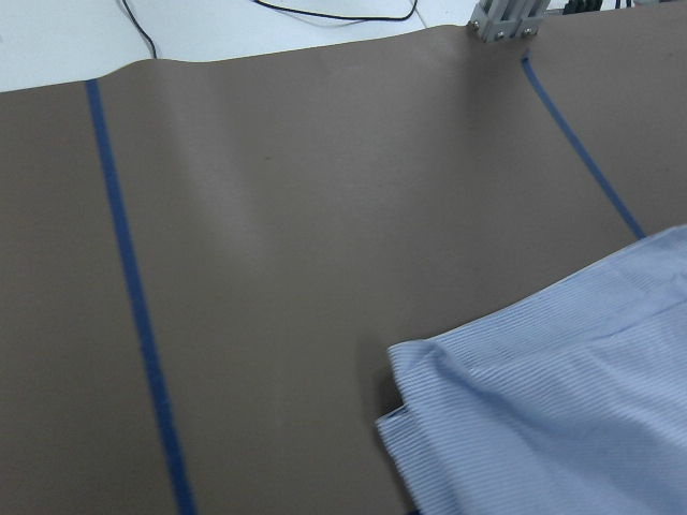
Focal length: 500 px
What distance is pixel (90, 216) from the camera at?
36.3 cm
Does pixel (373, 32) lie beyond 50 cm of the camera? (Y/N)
Y
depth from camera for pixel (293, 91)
44.2 cm
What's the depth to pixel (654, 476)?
32.2 cm
